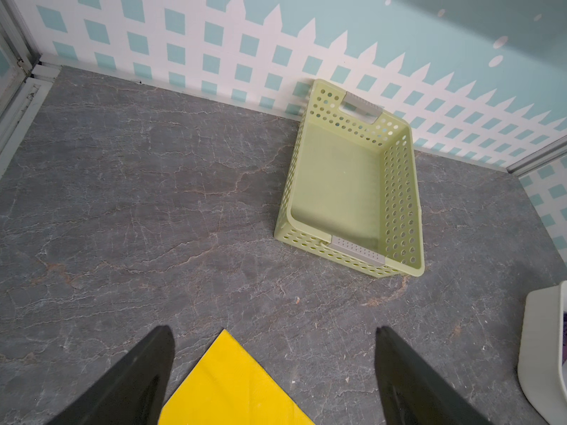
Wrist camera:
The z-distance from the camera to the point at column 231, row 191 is 37.7 cm.
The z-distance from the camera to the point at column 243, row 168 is 40.2 cm.
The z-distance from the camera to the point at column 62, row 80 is 35.2 cm.
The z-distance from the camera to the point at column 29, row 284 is 24.9 cm.
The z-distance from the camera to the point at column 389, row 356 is 8.6 cm.
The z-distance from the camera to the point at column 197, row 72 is 43.3 cm.
